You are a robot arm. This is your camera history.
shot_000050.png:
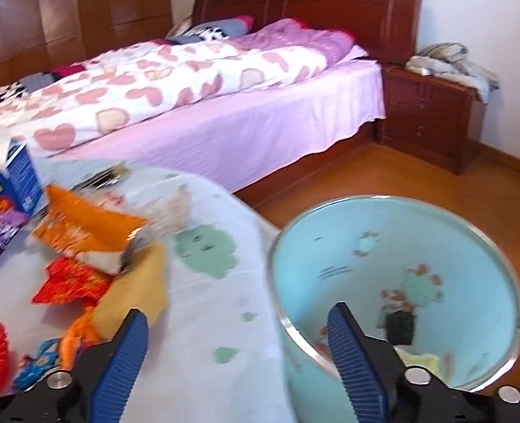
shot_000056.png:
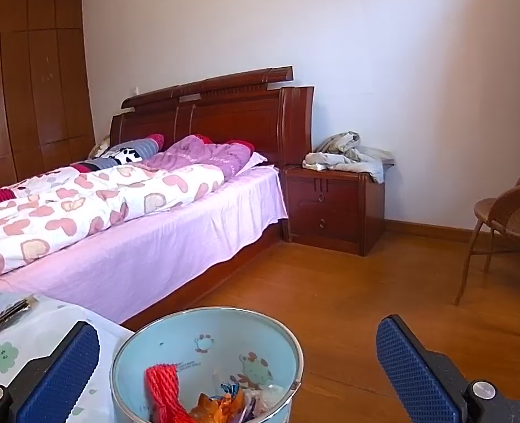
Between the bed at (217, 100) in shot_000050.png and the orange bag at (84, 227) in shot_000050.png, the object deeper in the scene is the bed.
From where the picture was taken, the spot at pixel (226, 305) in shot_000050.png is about 8 inches away.
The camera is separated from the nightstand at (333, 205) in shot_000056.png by 74 inches.
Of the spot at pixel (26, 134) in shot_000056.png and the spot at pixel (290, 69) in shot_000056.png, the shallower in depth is the spot at pixel (290, 69) in shot_000056.png.
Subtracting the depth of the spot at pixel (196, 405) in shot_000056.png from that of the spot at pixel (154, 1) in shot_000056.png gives 86 inches.
